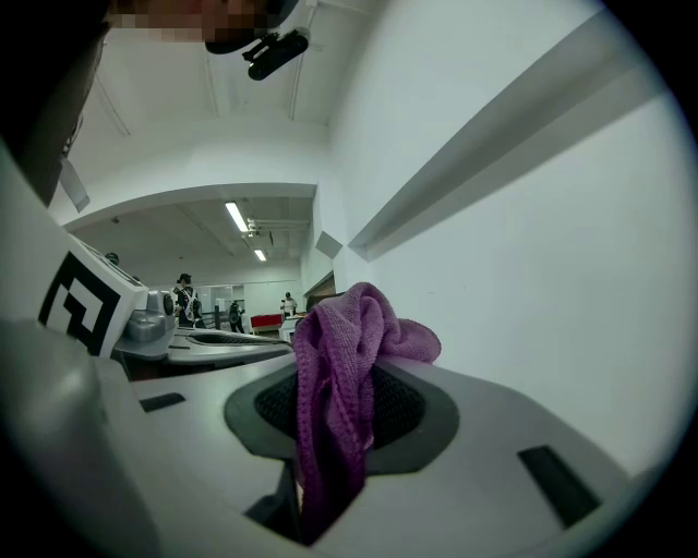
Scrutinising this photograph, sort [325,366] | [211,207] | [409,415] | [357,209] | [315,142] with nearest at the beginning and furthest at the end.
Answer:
1. [409,415]
2. [325,366]
3. [357,209]
4. [315,142]
5. [211,207]

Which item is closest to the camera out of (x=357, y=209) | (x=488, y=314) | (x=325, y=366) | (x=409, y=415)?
(x=409, y=415)

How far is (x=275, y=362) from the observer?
86mm

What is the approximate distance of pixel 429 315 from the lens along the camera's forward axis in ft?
2.485

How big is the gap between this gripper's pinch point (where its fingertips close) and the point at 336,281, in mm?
1526

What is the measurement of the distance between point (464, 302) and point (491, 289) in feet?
0.426

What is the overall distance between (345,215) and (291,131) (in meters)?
1.295

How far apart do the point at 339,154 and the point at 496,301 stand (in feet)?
5.209

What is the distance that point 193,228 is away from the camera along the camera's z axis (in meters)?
3.348

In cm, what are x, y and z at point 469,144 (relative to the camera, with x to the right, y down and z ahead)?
(41.3, -44.2, 38.6)

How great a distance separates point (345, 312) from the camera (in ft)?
0.336

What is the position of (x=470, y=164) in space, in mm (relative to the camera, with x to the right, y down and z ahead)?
(460, -417, 454)

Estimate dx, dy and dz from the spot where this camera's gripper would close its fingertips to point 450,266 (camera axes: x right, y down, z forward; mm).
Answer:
(447, -97, 517)

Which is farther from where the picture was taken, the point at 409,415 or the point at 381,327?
the point at 381,327

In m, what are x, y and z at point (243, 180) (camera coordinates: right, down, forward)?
(-0.906, -0.862, 1.218)

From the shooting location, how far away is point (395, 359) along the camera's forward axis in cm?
9.5

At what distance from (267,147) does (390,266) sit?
167.6 centimetres

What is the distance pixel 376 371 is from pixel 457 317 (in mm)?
689

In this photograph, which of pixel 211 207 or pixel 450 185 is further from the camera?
pixel 211 207

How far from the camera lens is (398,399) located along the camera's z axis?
0.071m

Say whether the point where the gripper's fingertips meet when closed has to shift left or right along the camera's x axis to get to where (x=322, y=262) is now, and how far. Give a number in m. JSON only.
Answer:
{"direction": "left", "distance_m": 0.351}

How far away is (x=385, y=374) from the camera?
0.082m

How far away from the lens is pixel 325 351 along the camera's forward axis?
0.094 metres

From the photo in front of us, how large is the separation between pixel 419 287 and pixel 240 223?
3687mm

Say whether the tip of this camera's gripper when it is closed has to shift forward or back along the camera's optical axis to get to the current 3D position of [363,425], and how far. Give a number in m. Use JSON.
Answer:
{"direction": "back", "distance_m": 0.028}

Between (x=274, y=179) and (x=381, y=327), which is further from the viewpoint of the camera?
(x=274, y=179)

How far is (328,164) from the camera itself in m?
1.529
